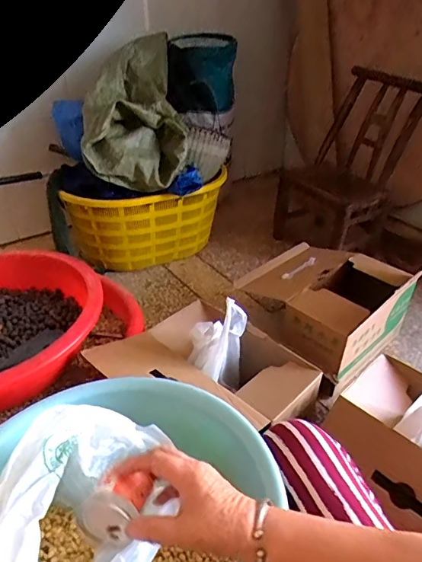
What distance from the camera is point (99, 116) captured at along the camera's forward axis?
144.5cm

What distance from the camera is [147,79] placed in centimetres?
163.7

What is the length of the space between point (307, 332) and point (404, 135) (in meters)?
1.32

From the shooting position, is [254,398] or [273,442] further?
[254,398]

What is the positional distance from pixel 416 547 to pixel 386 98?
1.80 meters

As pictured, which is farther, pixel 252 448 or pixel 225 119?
pixel 225 119

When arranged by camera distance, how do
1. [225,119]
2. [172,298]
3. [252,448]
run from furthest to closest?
1. [225,119]
2. [172,298]
3. [252,448]

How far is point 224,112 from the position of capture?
1835 millimetres

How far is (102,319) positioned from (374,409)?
0.72m

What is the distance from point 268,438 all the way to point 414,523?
0.44 metres

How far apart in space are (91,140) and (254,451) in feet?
3.84

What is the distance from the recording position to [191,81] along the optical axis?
6.177 ft

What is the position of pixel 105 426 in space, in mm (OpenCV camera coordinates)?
(-127, 175, 535)

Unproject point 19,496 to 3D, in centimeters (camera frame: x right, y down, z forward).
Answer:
(-16.5, 18.6, 38.5)

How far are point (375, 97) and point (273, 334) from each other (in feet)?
3.41

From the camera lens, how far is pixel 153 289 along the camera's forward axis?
1.68 m

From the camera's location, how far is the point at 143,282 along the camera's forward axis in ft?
5.64

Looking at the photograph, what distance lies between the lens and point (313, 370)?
3.311 feet

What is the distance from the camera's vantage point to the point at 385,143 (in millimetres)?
2125

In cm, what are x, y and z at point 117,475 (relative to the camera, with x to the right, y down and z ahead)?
(-8.6, 17.9, 40.9)

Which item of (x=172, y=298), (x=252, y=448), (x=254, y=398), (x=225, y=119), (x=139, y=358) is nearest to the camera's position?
(x=252, y=448)

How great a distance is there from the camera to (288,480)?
1.676 ft
